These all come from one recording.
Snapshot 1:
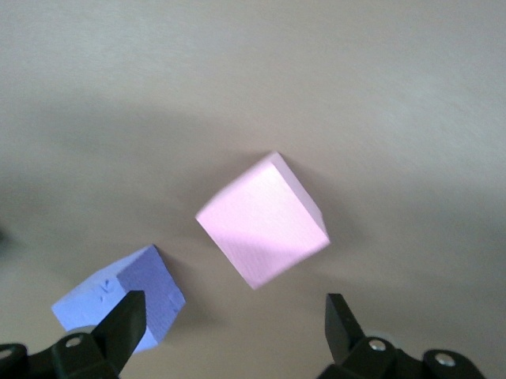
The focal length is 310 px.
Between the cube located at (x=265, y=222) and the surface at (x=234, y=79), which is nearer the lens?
the cube located at (x=265, y=222)
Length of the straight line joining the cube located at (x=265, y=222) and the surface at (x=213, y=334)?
approximately 0.156 m
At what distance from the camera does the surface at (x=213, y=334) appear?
approximately 0.281 m
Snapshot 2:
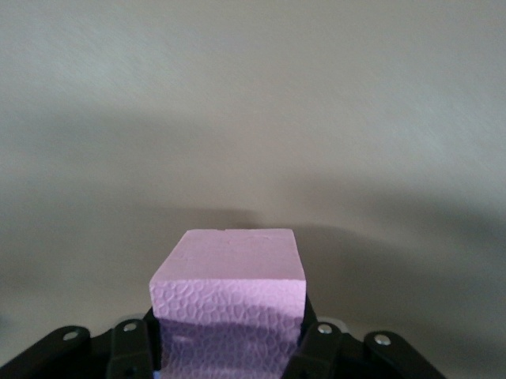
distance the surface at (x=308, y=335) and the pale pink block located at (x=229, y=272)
approximately 0.037 m
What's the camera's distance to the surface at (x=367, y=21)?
approximately 0.195 m
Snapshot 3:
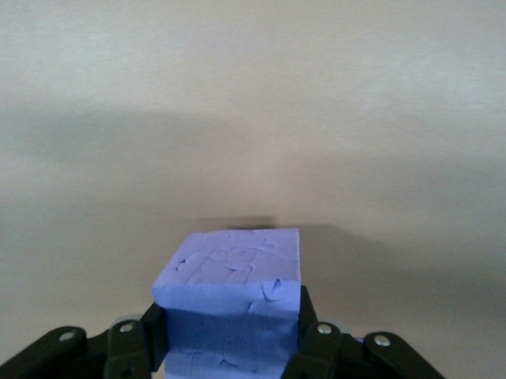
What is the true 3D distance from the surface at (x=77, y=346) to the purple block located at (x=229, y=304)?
approximately 0.053 m
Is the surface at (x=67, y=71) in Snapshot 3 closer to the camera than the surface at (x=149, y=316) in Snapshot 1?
yep
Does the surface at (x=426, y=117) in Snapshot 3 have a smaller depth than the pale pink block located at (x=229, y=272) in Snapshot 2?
nope
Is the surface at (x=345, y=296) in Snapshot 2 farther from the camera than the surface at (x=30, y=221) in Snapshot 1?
nope
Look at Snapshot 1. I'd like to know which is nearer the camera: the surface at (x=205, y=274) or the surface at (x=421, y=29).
the surface at (x=421, y=29)
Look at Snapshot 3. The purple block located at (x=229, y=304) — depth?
approximately 0.118 m
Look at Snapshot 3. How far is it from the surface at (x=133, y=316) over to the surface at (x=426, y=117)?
approximately 0.241 m
